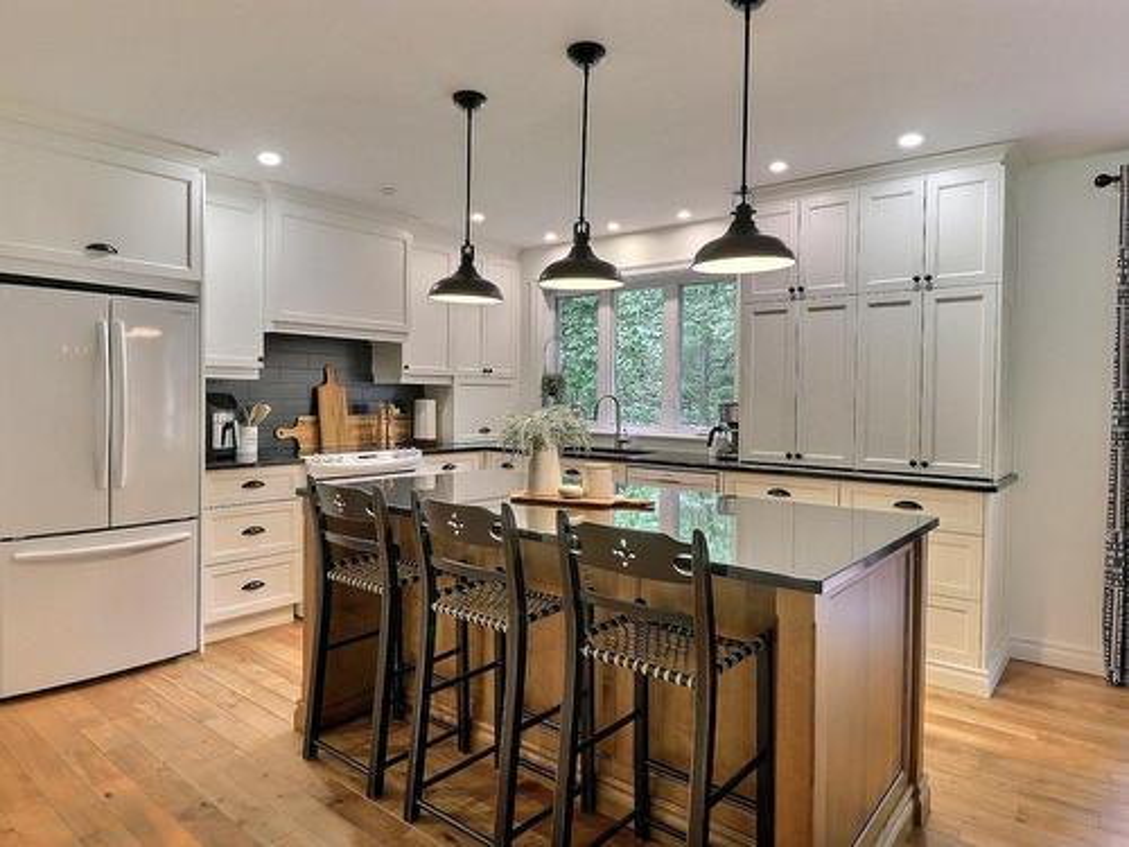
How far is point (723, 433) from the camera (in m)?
4.72
